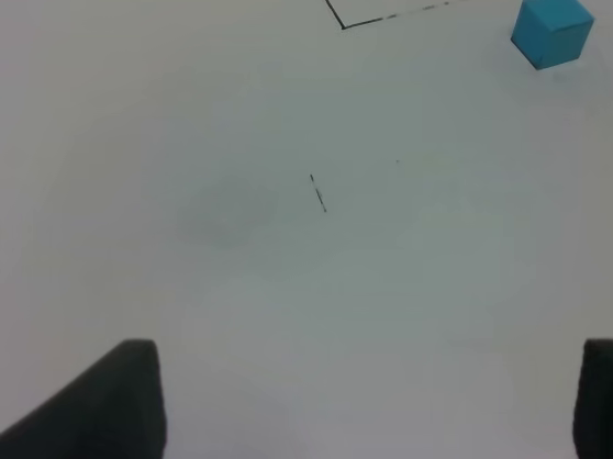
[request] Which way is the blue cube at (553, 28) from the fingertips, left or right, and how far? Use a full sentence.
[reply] The off-center distance of the blue cube at (553, 28) from the gripper centerline is 14.1 cm right.
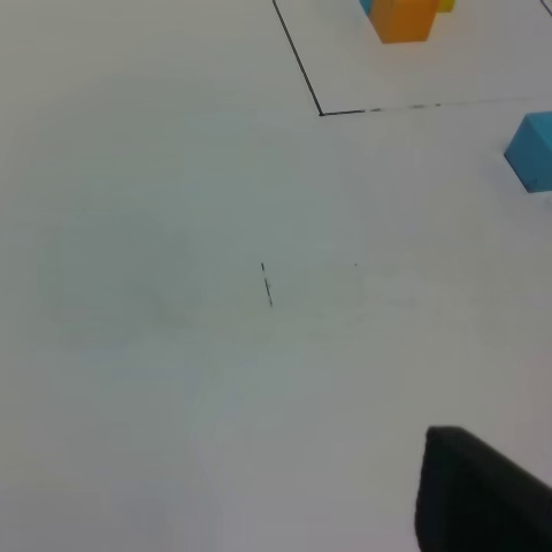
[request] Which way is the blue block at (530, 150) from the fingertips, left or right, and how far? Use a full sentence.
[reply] The off-center distance of the blue block at (530, 150) from the gripper centerline is 23.3 cm right.
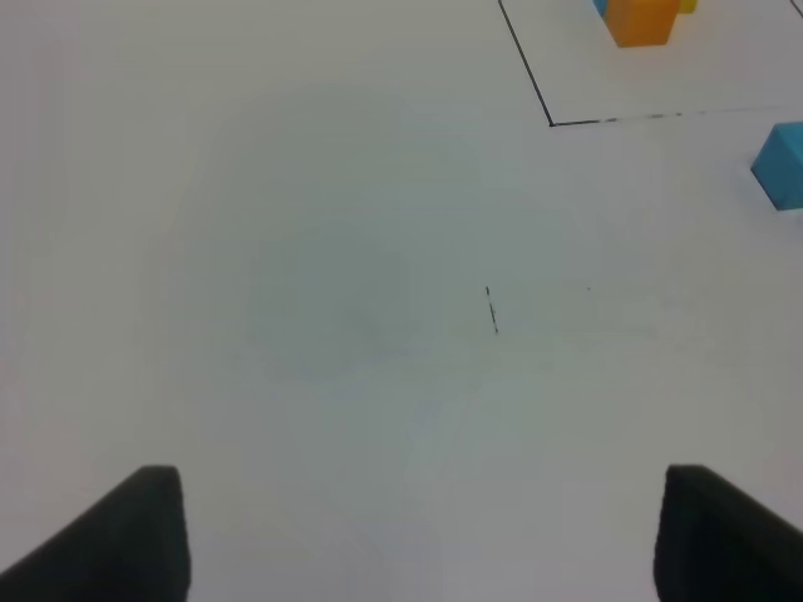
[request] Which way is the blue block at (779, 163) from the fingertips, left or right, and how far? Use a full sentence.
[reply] The off-center distance of the blue block at (779, 163) from the gripper centerline is 23.3 cm right.
